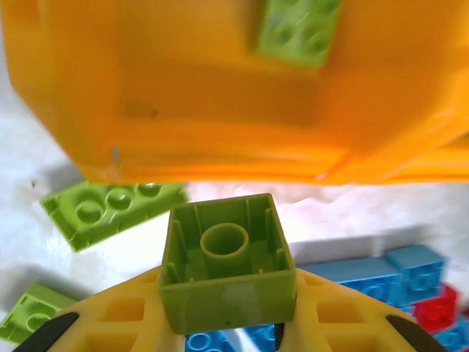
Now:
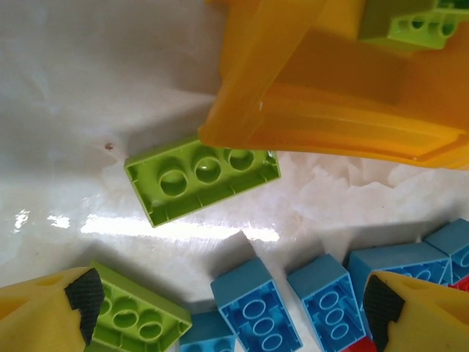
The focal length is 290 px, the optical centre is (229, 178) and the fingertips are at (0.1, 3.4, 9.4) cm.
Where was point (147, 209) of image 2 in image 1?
[68, 236]
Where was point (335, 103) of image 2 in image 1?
[195, 139]
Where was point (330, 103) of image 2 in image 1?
[187, 137]
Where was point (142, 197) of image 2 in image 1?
[62, 227]
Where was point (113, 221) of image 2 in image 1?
[50, 247]
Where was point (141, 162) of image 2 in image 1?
[54, 197]
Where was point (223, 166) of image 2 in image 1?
[135, 194]
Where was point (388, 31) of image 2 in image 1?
[257, 49]
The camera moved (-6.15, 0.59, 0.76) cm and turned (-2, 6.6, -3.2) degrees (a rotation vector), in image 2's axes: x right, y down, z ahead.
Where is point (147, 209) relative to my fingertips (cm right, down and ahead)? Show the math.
In image 1: (68, 236)
Lens distortion: small
With the camera's turn undone = (68, 236) rotated by (2, -6.6, 3.2) degrees = (19, 219)
Parallax in x = 19 - 147 = -128 px
Pixels from centre = 19 - 229 = -210 px
Depth = (focal length * move right - pixels from centre * move ahead) / parallax = (290 * (-6.15) - (-210) * 0.76) / (-128) = (-1783.5 - (-159.6)) / (-128) = -1623.9 / (-128) = 12.7 cm
Right of the camera = (x - centre x) * depth / focal length = (147 - 229) * 12.7 / 290 = -3.6 cm
Down from the camera = (y - centre y) * depth / focal length = (209 - 178) * 12.7 / 290 = 1.4 cm
From the fingertips = (right, down, depth) - fingertips = (-3.6, 1.4, 12.7) - (0.1, 3.4, 9.4) = (-3.7, -2.0, 3.3) cm
Between the fingers? no
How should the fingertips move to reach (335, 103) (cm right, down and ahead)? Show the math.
In image 1: (195, 139)
Lens distortion: small
With the camera's turn undone = (195, 139) rotated by (2, -6.6, 3.2) degrees = (163, 125)
Parallax in x = 163 - 335 = -172 px
Pixels from centre = 163 - 229 = -66 px
Depth = (focal length * move right - pixels from centre * move ahead) / parallax = (290 * (-6.15) - (-66) * 0.76) / (-172) = (-1783.5 - (-50.16)) / (-172) = -1733.34 / (-172) = 10.1 cm
Right of the camera = (x - centre x) * depth / focal length = (335 - 229) * 10.1 / 290 = 3.7 cm
Down from the camera = (y - centre y) * depth / focal length = (103 - 178) * 10.1 / 290 = -2.6 cm
From the fingertips = (right, down, depth) - fingertips = (3.7, -2.6, 10.1) - (0.1, 3.4, 9.4) = (3.6, -6.0, 0.7) cm
Between the fingers? no
